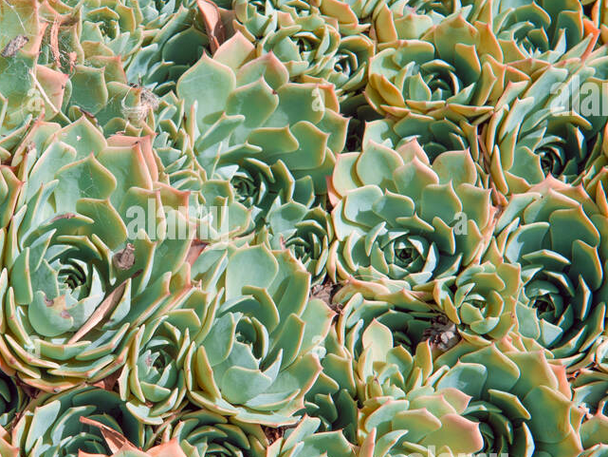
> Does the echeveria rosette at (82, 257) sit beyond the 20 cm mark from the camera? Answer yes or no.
yes
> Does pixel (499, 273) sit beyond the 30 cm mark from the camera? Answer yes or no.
yes
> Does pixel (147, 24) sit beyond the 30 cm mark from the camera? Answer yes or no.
yes
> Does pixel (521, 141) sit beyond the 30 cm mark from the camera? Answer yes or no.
yes
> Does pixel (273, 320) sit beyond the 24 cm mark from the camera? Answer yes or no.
yes
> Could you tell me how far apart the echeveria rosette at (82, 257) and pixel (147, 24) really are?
~16.5 cm
